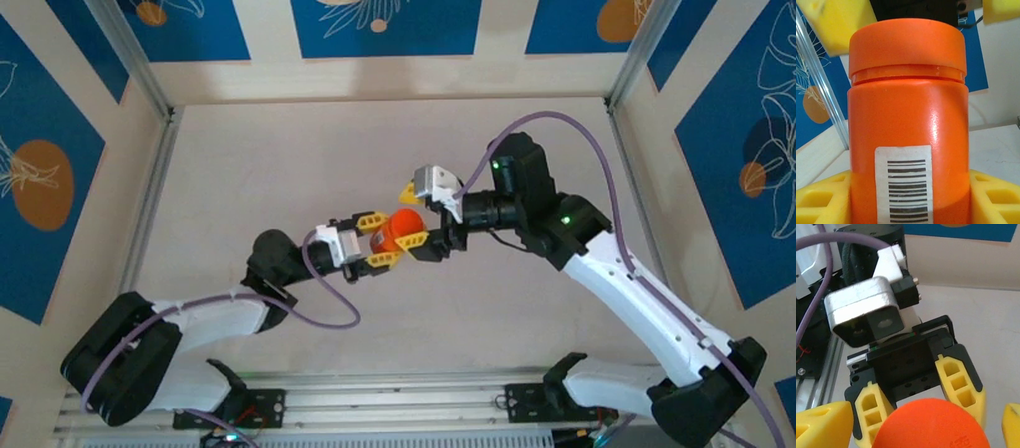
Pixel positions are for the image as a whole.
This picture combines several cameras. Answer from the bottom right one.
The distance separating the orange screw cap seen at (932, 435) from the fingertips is 11 mm.
